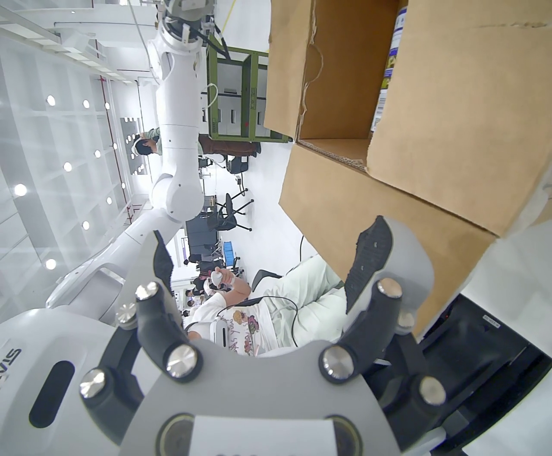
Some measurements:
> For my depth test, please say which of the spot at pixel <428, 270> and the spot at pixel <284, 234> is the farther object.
The spot at pixel <284, 234>.
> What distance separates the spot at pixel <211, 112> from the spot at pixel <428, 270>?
191.1 cm.
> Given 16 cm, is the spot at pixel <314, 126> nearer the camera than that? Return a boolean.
False
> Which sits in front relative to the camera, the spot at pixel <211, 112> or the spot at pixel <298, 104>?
The spot at pixel <298, 104>.
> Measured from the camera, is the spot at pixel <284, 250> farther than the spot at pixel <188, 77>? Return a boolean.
True
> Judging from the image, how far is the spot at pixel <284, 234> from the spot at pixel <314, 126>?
206.5 cm.
